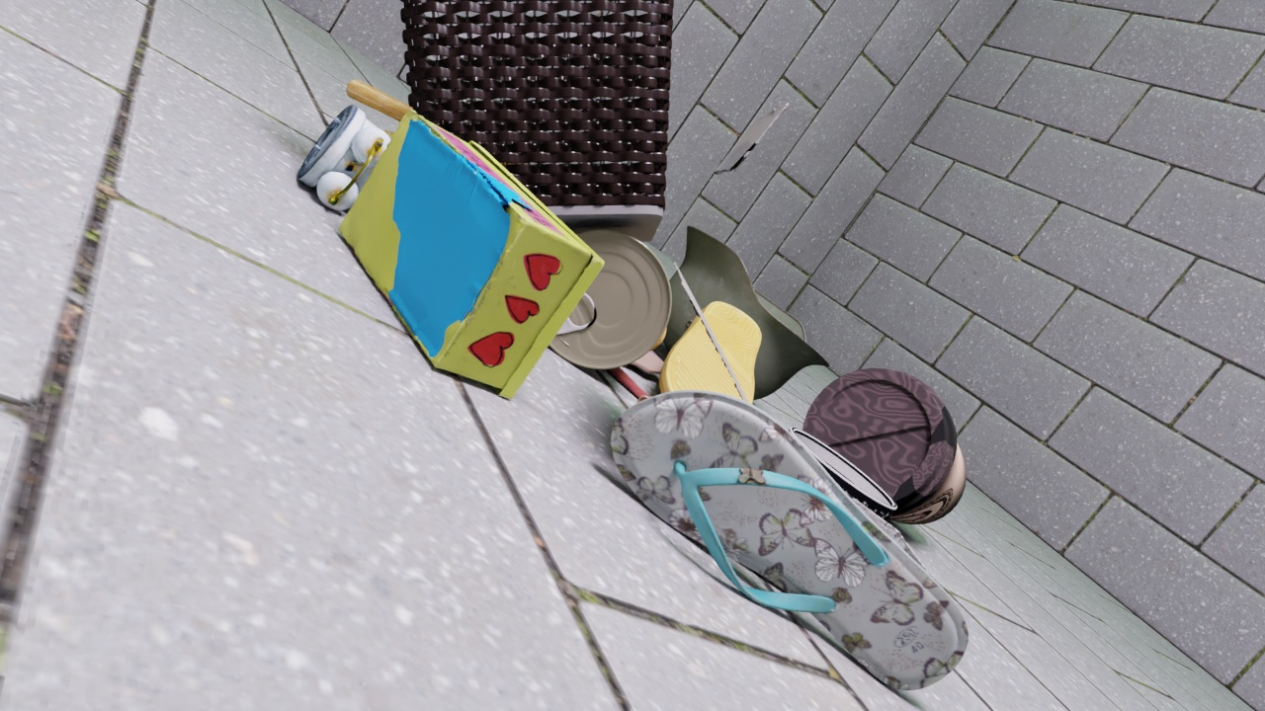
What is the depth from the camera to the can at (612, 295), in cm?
85.9
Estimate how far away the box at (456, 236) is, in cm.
66.3
